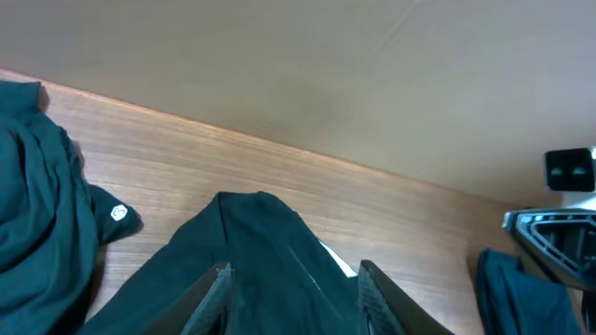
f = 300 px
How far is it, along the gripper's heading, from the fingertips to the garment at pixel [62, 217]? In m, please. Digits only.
0.201
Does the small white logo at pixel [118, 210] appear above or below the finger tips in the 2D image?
Above
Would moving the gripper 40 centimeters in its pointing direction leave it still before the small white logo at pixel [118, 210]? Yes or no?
No
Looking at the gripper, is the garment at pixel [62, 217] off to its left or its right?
left
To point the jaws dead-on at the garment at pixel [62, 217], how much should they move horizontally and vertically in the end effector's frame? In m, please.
left 0.260, down 0.122
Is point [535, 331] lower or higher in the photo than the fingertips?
Lower
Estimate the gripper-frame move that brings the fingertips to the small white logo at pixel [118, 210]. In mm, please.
left 228, down 145, forward 247
